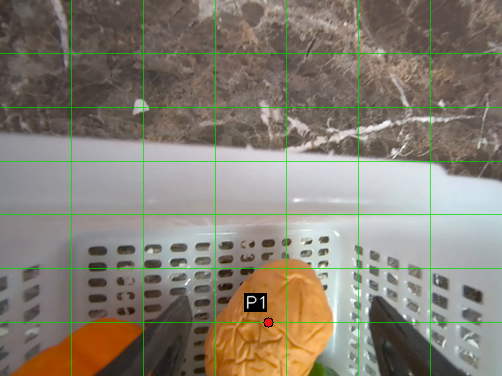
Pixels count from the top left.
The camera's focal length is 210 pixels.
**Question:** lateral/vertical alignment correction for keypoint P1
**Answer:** Left by 0.004 m, then down by 0.013 m

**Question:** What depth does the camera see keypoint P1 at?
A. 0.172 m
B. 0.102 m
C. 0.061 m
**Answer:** B

